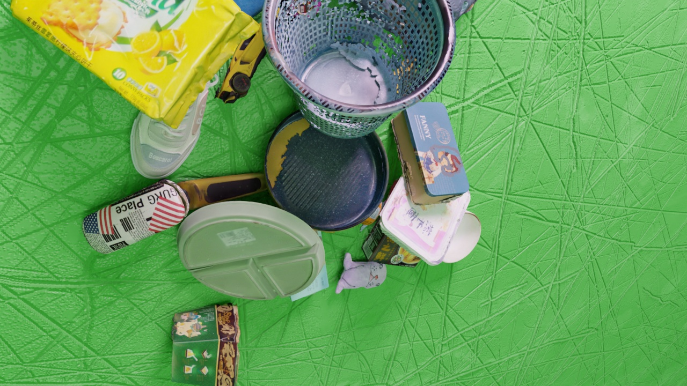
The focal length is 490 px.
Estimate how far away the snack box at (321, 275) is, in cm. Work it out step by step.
Edge pixels: (319, 230), (293, 301)
True span ≈ 13.2 cm
Span in pixels = sqrt((319 - 293)^2 + (301 - 230)^2) = 76 px
Distance from the camera = focal length * true span / span in pixels = 490 * 13.2 / 76 = 85.1 cm
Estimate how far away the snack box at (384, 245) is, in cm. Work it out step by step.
Edge pixels: (375, 223), (416, 266)
True span ≈ 11.2 cm
Span in pixels = sqrt((416 - 375)^2 + (266 - 223)^2) = 59 px
Distance from the camera = focal length * true span / span in pixels = 490 * 11.2 / 59 = 93.0 cm
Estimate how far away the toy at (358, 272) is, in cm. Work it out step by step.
Edge pixels: (341, 273), (387, 273)
True span ≈ 8.8 cm
Span in pixels = 387 - 341 = 46 px
Distance from the camera = focal length * true span / span in pixels = 490 * 8.8 / 46 = 93.7 cm
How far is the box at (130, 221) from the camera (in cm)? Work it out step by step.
Edge pixels: (87, 240), (186, 194)
True span ≈ 15.2 cm
Span in pixels = sqrt((186 - 87)^2 + (240 - 194)^2) = 109 px
Distance from the camera = focal length * true span / span in pixels = 490 * 15.2 / 109 = 68.3 cm
